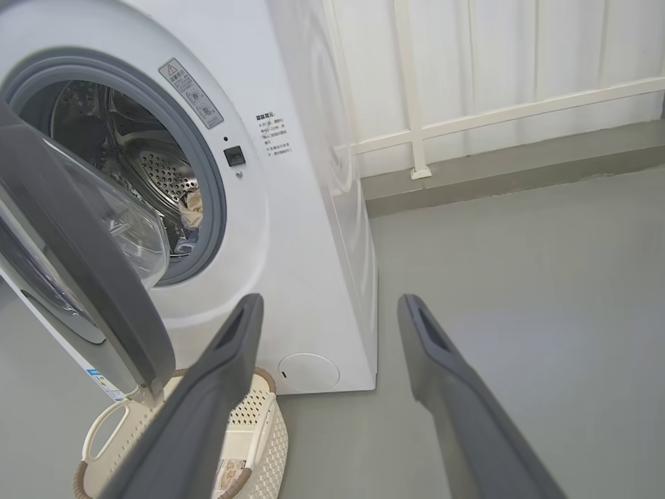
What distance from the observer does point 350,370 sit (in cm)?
55.5

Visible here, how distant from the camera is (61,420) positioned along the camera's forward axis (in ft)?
2.38

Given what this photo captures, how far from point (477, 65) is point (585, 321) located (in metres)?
0.81

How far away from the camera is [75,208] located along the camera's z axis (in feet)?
0.65

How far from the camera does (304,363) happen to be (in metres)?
0.56

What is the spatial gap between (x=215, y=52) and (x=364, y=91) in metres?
0.84

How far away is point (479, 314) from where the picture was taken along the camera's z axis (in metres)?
0.70

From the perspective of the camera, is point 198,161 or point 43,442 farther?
point 43,442

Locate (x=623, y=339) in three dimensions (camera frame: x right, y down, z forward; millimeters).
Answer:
(484, 151, 570)

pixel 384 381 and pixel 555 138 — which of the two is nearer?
pixel 384 381

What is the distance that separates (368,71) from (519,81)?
1.533ft

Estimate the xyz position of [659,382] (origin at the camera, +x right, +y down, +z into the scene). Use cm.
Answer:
(47.8, 19.4, 49.3)

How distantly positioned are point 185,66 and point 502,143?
3.803 ft

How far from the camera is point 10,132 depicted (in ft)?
0.59

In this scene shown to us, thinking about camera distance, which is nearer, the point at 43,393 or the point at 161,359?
the point at 161,359

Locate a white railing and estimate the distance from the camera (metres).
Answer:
[412,91], 1.044 metres

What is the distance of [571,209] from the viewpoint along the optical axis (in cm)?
95.7

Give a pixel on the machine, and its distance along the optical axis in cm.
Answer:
(307, 229), 42.3 cm

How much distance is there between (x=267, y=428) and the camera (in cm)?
44.4
